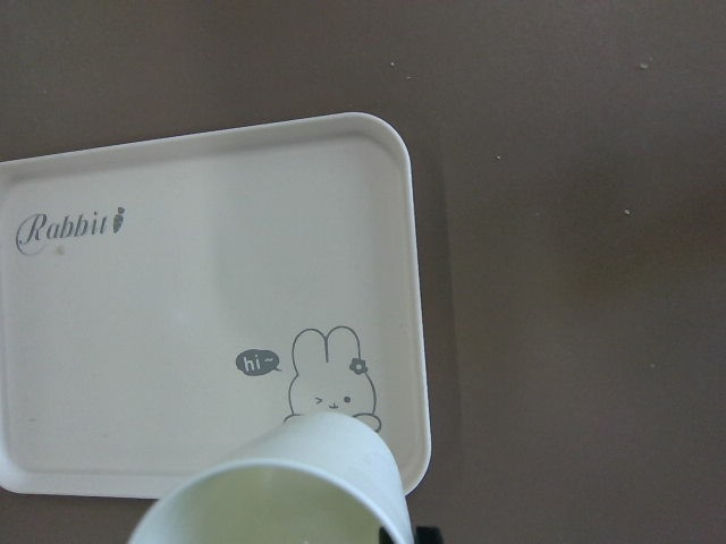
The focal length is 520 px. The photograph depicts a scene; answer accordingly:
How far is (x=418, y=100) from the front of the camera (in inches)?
11.89

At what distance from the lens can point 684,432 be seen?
26.9 centimetres

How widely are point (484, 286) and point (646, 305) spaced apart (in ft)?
0.271

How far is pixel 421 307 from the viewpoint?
30.0cm

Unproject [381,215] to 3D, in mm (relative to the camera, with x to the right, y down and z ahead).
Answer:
(10, -32, 304)

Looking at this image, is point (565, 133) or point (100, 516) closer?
point (565, 133)

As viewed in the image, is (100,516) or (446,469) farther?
(100,516)

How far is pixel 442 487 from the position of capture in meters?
0.296

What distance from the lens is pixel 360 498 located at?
6.47 inches

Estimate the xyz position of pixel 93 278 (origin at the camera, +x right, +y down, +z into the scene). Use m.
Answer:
(-0.179, 0.005, 0.347)

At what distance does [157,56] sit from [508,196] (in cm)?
24.1

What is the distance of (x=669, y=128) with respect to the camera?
273 millimetres

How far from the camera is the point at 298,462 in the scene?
18.0 cm

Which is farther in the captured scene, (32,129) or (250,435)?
(32,129)

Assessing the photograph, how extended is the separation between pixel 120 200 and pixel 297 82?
5.49 inches

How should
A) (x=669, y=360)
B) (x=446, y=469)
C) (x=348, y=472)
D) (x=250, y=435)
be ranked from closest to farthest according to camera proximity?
(x=348, y=472) → (x=669, y=360) → (x=446, y=469) → (x=250, y=435)

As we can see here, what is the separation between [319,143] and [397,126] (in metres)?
0.048

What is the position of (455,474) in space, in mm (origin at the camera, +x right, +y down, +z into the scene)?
(51, 115, 295)

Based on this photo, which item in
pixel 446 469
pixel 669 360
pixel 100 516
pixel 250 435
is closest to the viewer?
pixel 669 360

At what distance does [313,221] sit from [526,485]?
0.191 m

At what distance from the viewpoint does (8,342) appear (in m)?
0.362

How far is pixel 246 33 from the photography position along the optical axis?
0.327 m

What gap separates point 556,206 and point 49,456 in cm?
36.2
